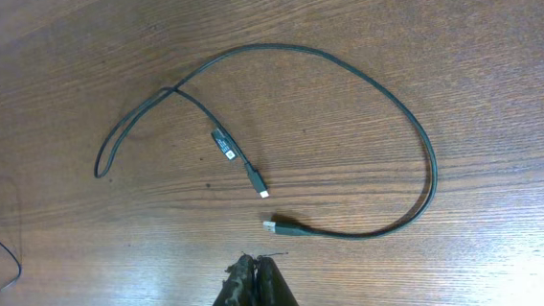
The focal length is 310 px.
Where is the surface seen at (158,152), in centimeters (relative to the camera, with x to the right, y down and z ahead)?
(-13.5, -0.1, 36.5)

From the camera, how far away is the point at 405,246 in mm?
284

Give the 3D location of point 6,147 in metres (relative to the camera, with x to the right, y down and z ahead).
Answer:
(-0.413, -0.009, 0.460)

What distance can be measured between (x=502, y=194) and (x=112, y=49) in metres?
0.43

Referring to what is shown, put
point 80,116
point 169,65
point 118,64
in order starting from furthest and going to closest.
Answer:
point 80,116
point 118,64
point 169,65

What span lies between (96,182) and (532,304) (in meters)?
0.48

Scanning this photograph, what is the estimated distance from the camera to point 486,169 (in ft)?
0.85

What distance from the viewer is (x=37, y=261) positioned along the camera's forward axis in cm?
46.2

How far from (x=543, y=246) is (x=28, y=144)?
613 mm

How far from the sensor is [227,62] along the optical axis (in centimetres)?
32.5

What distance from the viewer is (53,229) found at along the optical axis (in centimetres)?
44.3

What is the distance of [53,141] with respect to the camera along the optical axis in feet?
1.39

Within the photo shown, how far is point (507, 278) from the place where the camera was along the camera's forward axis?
10.27 inches

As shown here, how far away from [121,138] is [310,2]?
0.27 metres

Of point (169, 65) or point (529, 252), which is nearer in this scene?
point (529, 252)

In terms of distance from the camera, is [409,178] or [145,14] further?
[145,14]

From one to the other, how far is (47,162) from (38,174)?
2.8 cm

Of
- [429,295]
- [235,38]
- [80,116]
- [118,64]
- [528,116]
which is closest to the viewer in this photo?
[528,116]

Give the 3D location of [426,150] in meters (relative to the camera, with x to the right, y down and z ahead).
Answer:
(0.132, -0.002, 0.271)

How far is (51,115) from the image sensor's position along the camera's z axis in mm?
421

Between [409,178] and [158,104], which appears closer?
[409,178]

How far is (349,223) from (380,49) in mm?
160

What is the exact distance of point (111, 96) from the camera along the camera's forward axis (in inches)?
14.97
